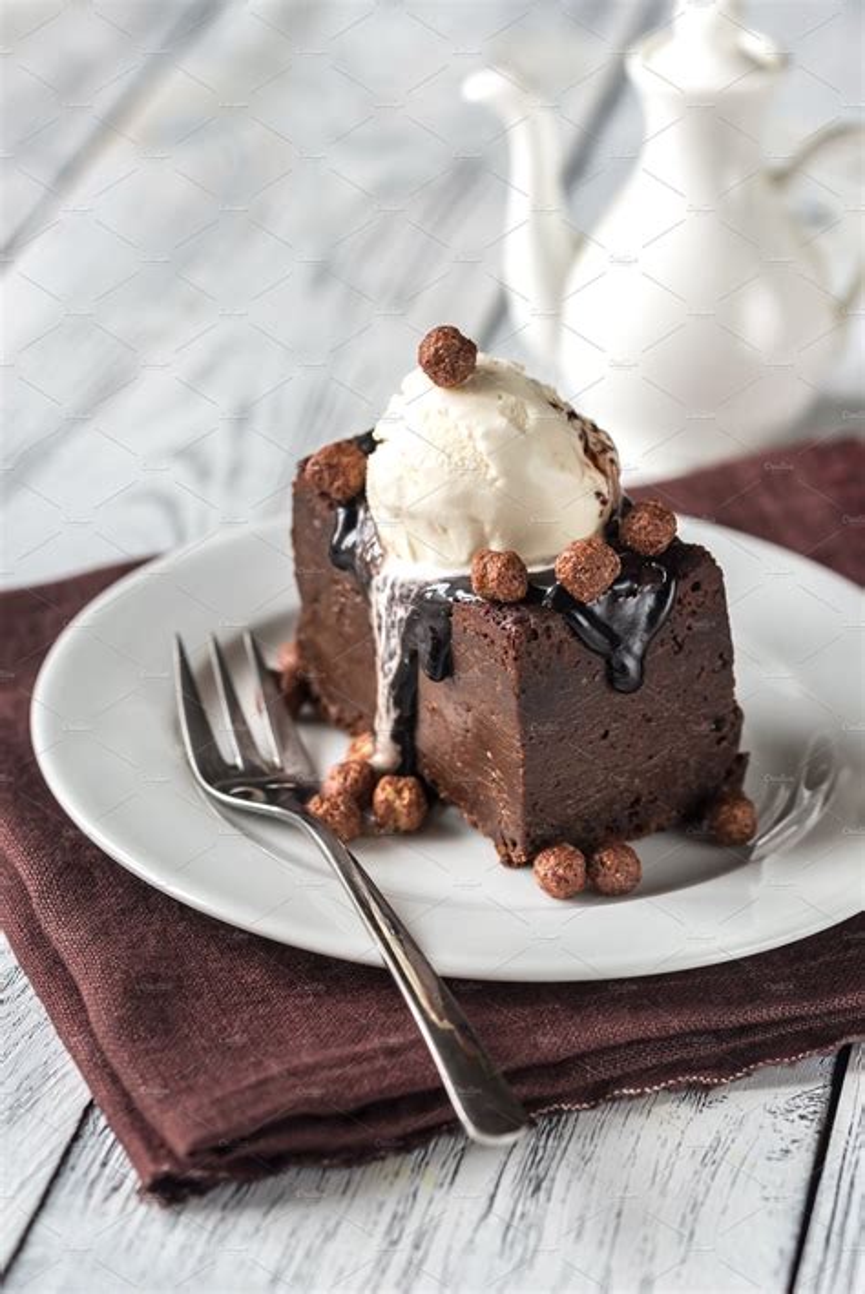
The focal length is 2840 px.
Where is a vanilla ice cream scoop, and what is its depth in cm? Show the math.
Position in the image: (486, 469)
Edge pixels: (367, 473), (617, 466)
Apparent span = sqrt((617 - 367)^2 + (473 - 466)^2) = 250 px
Physical span ≈ 5.0 cm
Depth = focal length * physical span / apparent span = 2840 * 5.0 / 250 = 56.8 cm
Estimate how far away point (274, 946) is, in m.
0.541
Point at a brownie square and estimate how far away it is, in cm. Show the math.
Position in the image: (541, 703)
Edge pixels: (300, 630), (741, 765)
Apparent span = sqrt((741 - 300)^2 + (765 - 630)^2) = 461 px
Physical span ≈ 9.3 cm
Depth = focal length * physical span / apparent span = 2840 * 9.3 / 461 = 57.3 cm
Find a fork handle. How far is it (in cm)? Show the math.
Position in the image: (429, 1004)
Edge pixels: (309, 814), (510, 1139)
Apparent span = sqrt((510 - 309)^2 + (1139 - 814)^2) = 382 px
Physical span ≈ 6.7 cm
Depth = focal length * physical span / apparent span = 2840 * 6.7 / 382 = 49.8 cm
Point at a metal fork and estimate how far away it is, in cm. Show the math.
Position in the image: (391, 937)
Edge pixels: (179, 641), (515, 1137)
Apparent span = sqrt((515 - 179)^2 + (1137 - 641)^2) = 599 px
Physical span ≈ 11.3 cm
Depth = focal length * physical span / apparent span = 2840 * 11.3 / 599 = 53.6 cm
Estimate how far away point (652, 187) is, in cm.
72.7
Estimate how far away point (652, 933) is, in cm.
52.8
